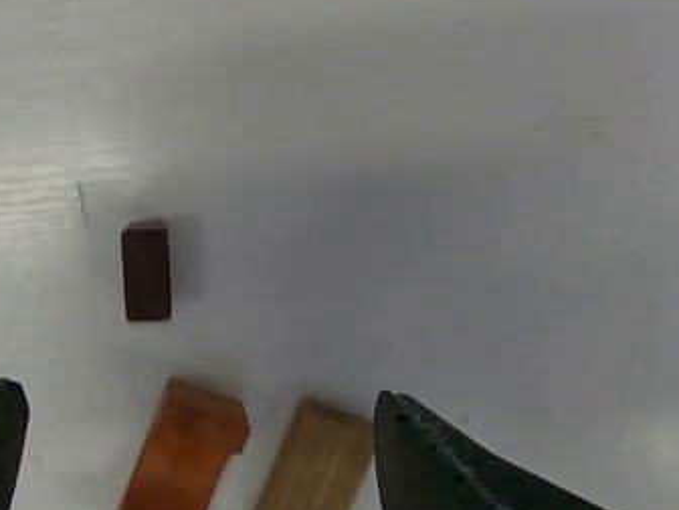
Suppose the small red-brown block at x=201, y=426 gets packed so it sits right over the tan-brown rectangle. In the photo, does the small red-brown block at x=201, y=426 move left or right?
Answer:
right
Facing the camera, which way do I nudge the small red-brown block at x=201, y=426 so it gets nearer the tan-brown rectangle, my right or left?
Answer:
left
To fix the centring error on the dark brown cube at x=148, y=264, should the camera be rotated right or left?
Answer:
left
